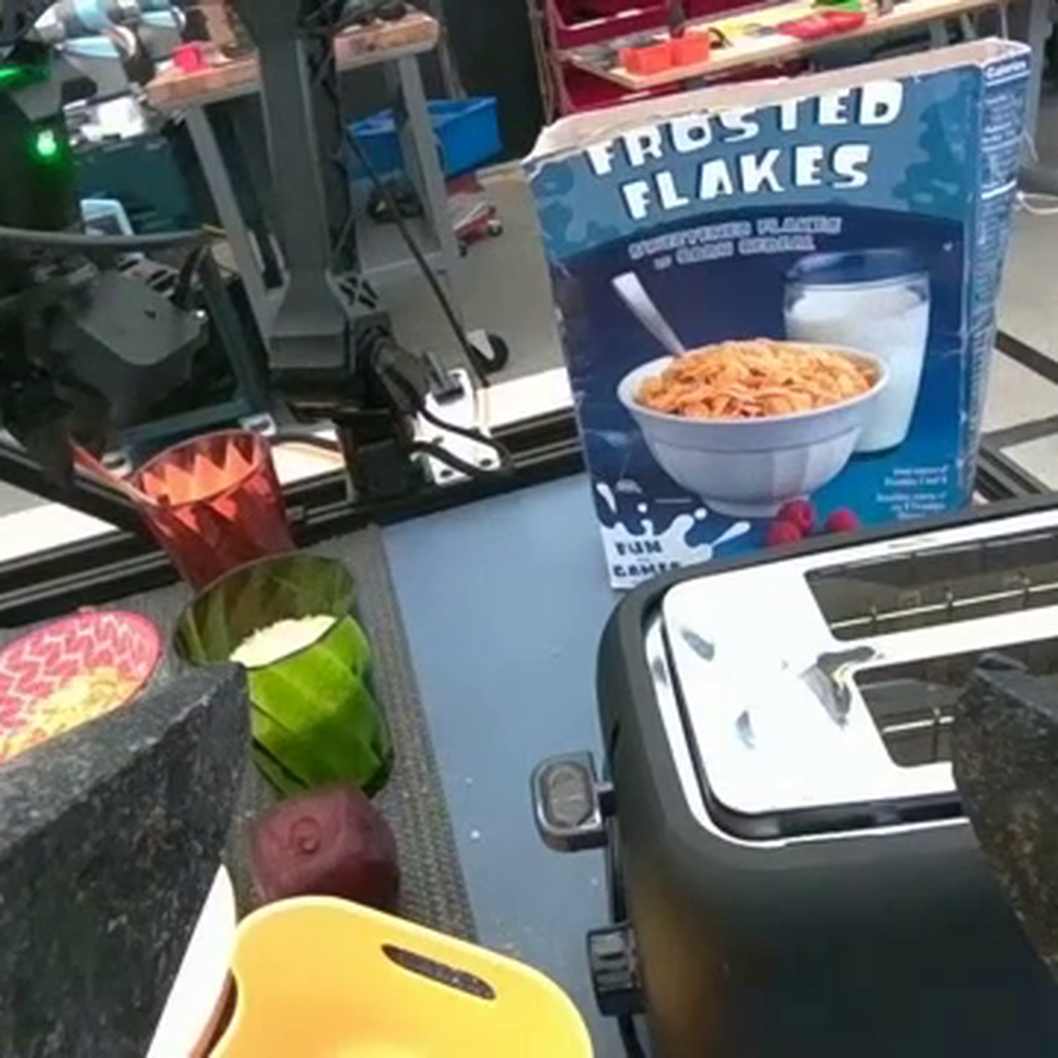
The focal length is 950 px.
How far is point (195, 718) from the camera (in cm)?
9.0
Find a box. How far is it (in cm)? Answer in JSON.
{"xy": [774, 216], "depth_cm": 42.1}
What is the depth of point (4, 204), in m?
0.409
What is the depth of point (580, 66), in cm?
319.9
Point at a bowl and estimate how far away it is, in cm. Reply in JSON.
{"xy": [753, 465], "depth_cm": 48.9}
